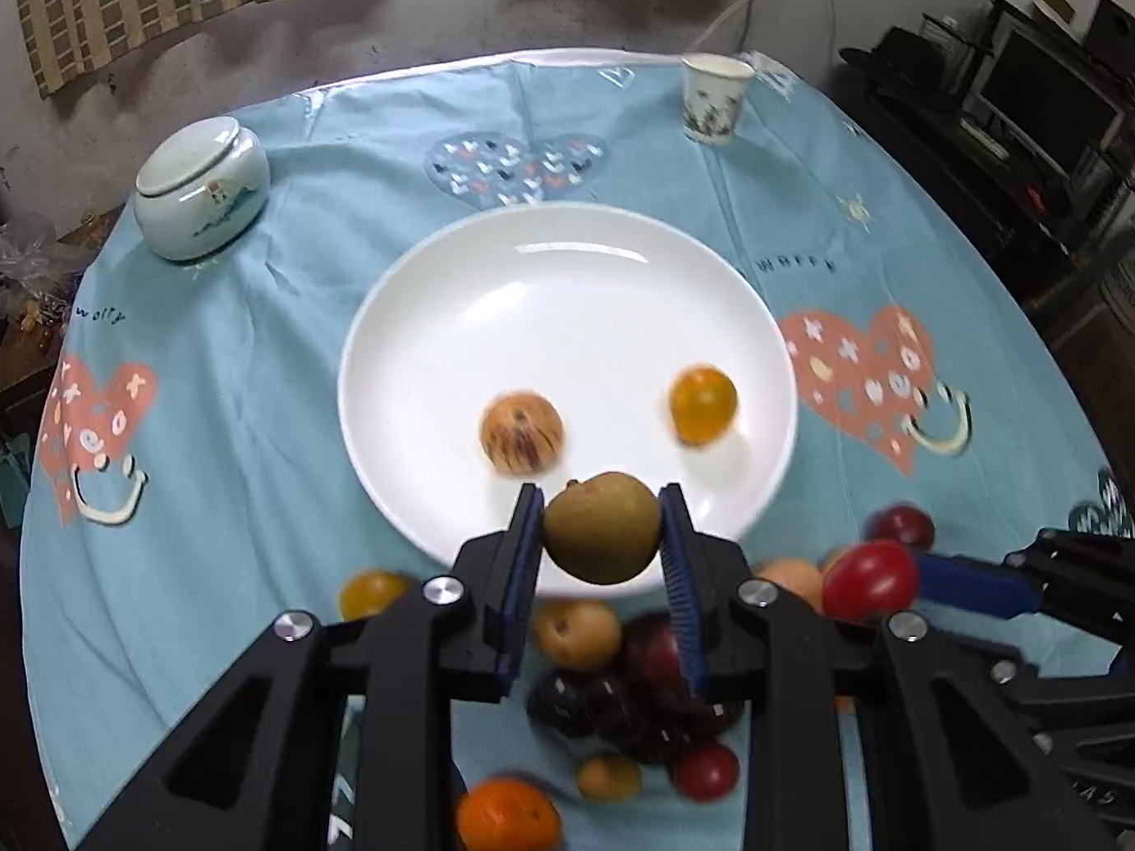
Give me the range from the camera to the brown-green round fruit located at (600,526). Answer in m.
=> I'd estimate 0.106m.
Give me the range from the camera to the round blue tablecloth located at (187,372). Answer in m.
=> I'd estimate 0.265m.
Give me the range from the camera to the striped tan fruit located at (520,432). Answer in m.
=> I'd estimate 0.235m.
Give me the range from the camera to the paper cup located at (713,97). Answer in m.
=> I'd estimate 0.434m.
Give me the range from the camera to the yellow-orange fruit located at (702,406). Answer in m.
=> I'd estimate 0.259m.
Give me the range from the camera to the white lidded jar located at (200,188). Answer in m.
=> I'd estimate 0.286m.
